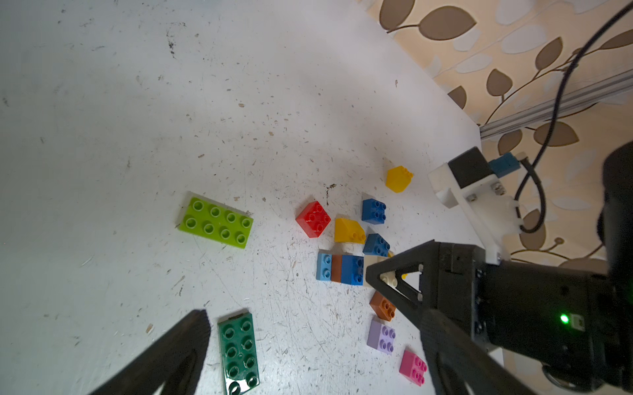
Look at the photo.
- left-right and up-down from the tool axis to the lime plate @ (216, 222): left 9.7 centimeters / down 3.1 centimeters
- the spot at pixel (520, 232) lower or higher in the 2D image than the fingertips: higher
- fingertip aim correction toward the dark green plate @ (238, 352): left 7.3 centimeters / down 13.0 centimeters
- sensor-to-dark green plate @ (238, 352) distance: 21.0 centimeters
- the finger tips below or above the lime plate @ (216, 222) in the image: below
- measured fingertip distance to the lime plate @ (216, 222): 15.9 centimeters
